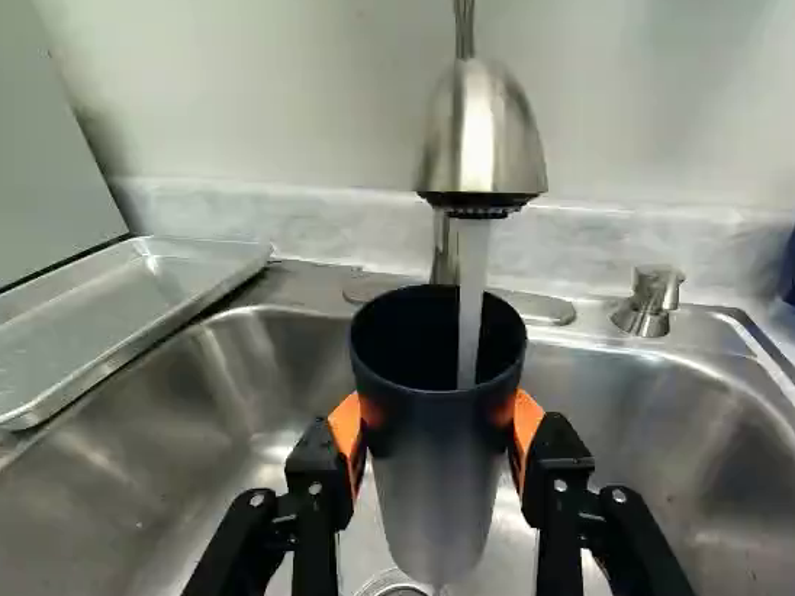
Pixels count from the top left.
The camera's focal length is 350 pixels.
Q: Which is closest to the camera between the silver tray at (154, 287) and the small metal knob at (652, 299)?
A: small metal knob
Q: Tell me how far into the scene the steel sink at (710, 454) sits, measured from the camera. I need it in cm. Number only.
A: 30.7
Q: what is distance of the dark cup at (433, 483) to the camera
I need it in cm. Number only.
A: 13.5
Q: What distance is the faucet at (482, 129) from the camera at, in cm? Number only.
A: 12.0
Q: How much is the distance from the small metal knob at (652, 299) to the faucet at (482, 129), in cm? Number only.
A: 28.0
